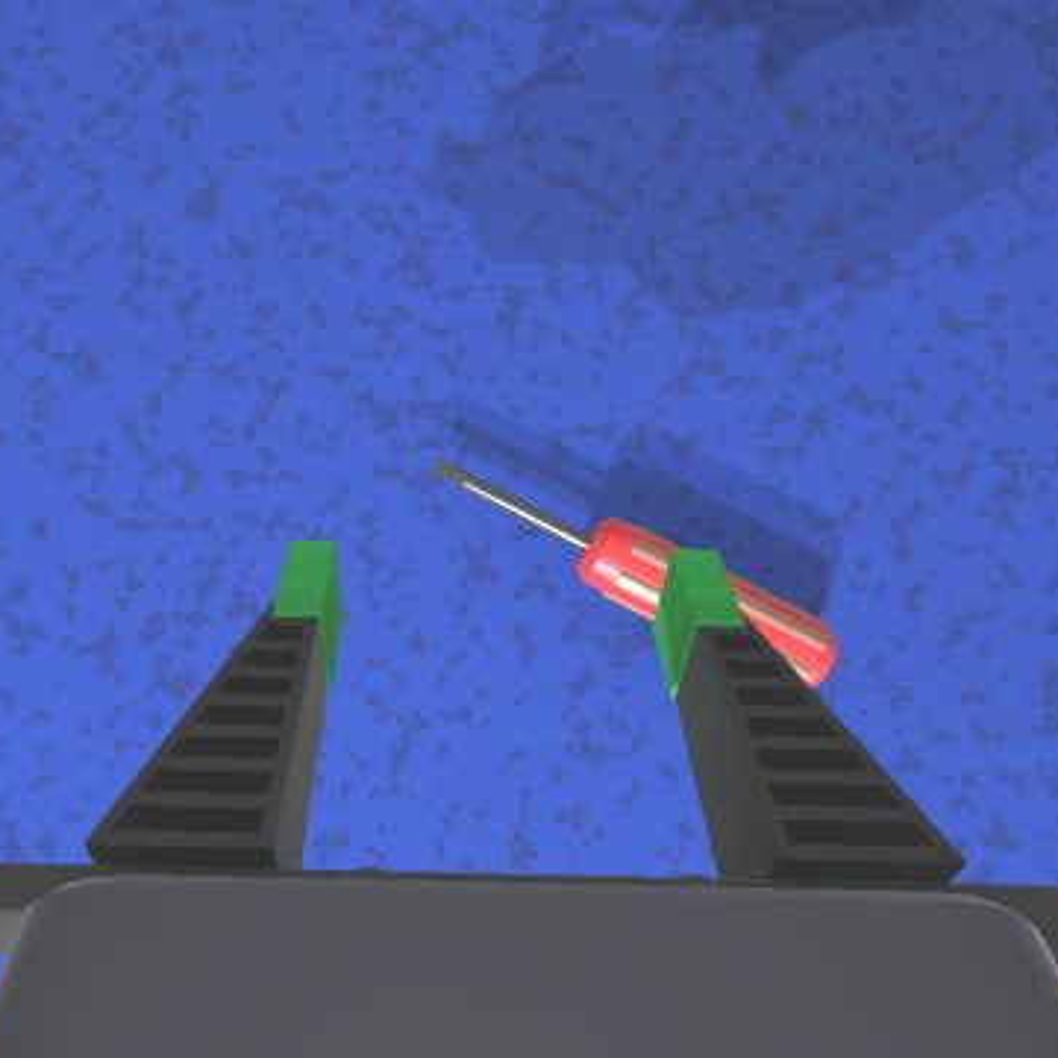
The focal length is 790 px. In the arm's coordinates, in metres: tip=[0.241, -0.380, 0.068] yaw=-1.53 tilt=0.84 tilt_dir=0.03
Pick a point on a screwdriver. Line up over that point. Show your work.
Screwdriver: pixel (642, 568)
Going straight down, the gripper lands at: (473, 607)
Offset right in the picture ≈ 0.044 m
Offset up in the picture ≈ 0.010 m
Picture right, in the arm's axes = (cos(yaw), sin(yaw)) = (cos(-1.53), sin(-1.53)) = (0.041, -0.999)
Picture up, in the arm's axes = (-sin(yaw), cos(yaw)) = (0.999, 0.041)
Move = offset right × picture right + offset up × picture up = 0.044 × (0.041, -0.999) + 0.010 × (0.999, 0.041) = (0.012, -0.044) m
Goal = tip + move = (0.241, -0.380) + (0.012, -0.044) = (0.253, -0.424) m
Distance to move = √(0.012² + (-0.044)²) = 0.046 m
Already lined up (within 0.02 m)? 0.046 ≥ 0.02, so no
